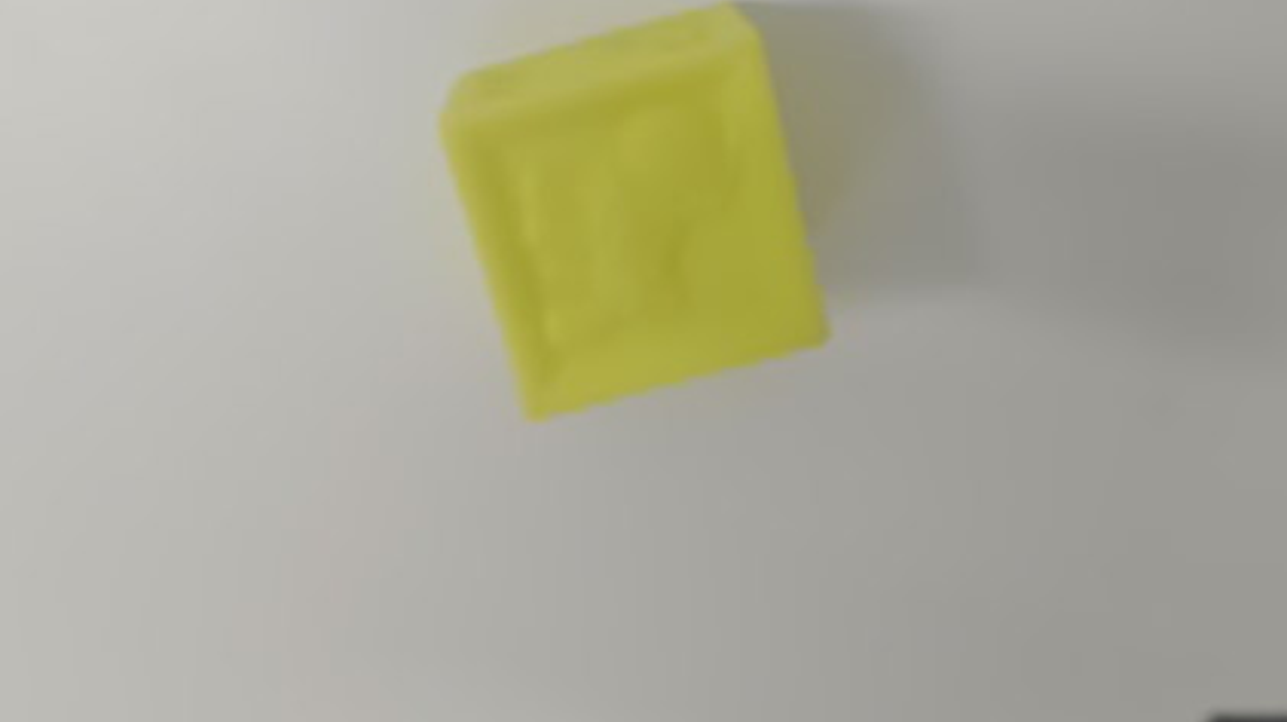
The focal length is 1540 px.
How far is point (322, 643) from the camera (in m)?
0.33
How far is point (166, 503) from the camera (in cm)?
32.2
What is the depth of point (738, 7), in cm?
29.4
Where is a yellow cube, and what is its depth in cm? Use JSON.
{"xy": [619, 163], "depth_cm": 25.2}
